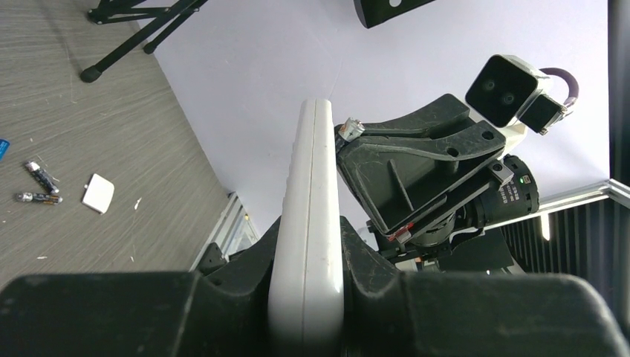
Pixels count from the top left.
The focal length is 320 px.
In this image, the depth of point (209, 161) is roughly 80.1 centimetres.
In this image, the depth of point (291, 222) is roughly 8.7 centimetres.
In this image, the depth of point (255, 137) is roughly 79.0 centimetres.
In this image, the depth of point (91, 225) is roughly 41.3 centimetres.
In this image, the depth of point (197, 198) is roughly 68.1 centimetres.
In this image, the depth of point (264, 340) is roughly 7.5 centimetres.
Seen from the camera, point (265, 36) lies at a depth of 69.5 centimetres.
